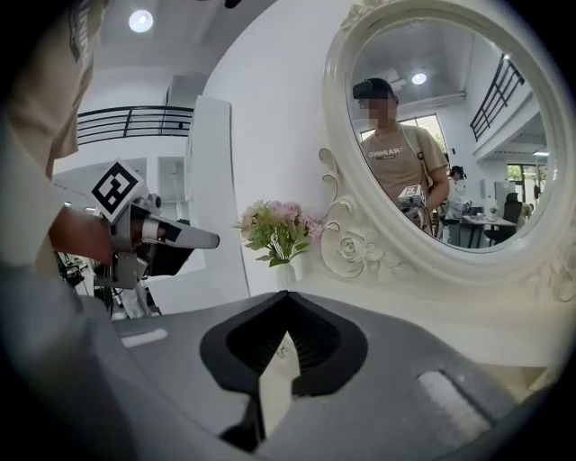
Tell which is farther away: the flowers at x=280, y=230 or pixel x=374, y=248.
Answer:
the flowers at x=280, y=230
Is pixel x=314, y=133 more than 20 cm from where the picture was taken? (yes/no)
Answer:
yes
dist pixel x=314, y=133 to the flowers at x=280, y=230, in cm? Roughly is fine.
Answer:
28 cm
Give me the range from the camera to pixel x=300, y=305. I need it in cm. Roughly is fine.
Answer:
9 cm
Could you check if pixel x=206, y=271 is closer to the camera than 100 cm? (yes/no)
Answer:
yes
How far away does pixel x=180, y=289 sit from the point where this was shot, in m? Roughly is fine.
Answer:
0.61 m
